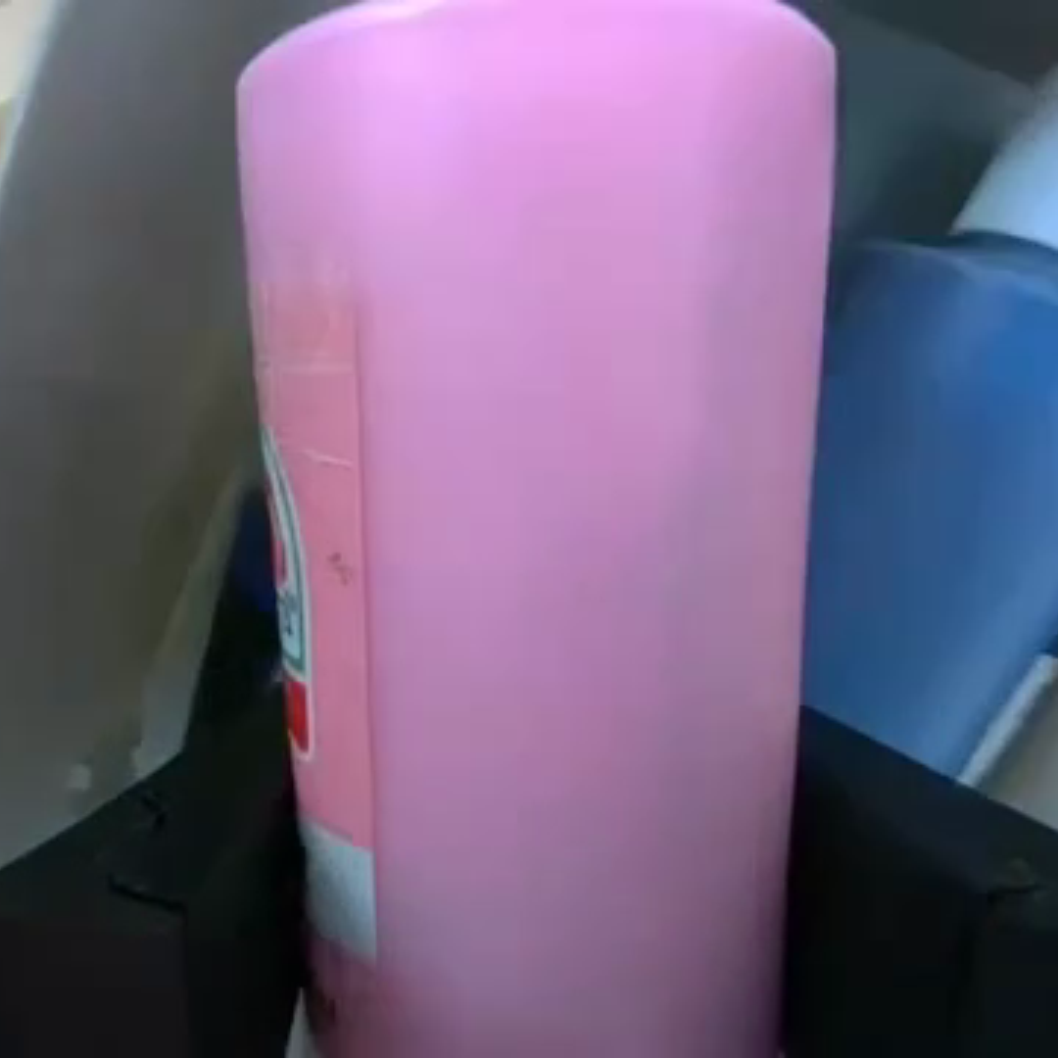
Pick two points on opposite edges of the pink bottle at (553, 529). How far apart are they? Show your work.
Real size: about 4.0 cm
Edge pixels: (274, 529), (806, 529)
Apparent size = 806 - 274 = 532 px
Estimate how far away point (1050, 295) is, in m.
0.101
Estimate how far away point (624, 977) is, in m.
0.069
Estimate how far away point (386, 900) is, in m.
0.070
